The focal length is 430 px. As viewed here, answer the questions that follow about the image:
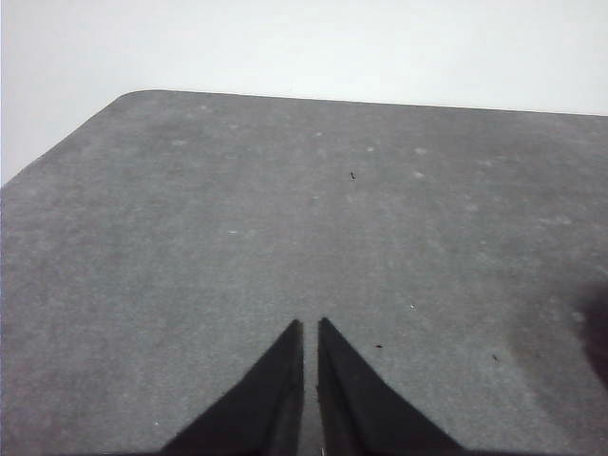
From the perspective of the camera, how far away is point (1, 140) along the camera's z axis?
732 mm

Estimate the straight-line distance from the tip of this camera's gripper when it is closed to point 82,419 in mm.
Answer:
168

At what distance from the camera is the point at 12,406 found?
22.5 centimetres

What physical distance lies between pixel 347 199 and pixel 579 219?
228 millimetres

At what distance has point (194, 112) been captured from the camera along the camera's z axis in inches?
24.63

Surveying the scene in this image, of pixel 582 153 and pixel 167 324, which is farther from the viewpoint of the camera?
pixel 582 153

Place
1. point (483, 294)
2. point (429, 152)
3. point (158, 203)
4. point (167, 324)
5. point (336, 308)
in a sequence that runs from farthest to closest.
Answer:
point (429, 152)
point (158, 203)
point (483, 294)
point (336, 308)
point (167, 324)

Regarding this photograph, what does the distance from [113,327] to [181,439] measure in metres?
0.23

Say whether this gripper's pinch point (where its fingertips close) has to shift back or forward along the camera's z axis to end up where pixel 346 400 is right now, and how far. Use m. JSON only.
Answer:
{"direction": "back", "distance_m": 0.043}

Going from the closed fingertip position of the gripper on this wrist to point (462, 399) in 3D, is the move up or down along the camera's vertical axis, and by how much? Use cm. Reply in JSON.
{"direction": "down", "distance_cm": 6.7}

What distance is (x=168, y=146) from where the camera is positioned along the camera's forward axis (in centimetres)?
51.8

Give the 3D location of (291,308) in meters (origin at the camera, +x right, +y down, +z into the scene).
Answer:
(-0.014, 0.055, 0.298)

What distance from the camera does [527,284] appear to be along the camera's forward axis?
335mm

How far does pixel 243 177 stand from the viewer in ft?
1.52

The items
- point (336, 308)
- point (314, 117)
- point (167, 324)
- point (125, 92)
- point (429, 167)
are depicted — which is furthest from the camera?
point (125, 92)

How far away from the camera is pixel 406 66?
2.234ft

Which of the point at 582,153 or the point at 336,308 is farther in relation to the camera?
the point at 582,153

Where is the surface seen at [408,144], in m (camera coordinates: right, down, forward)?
(0.127, -0.110, 0.566)

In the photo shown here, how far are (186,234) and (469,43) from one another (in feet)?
1.78

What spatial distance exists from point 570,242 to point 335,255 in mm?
216

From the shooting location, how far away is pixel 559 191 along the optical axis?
475 millimetres

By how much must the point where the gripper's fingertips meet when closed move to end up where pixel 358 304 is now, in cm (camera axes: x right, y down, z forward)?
(3.3, 2.4, 18.1)

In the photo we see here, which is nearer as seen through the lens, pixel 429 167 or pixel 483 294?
pixel 483 294

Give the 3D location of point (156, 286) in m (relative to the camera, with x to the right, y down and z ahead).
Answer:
(-0.111, 0.042, 0.309)

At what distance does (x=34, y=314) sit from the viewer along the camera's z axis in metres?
0.28

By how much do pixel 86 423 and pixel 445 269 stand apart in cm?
26.2

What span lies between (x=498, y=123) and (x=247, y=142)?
0.39 m
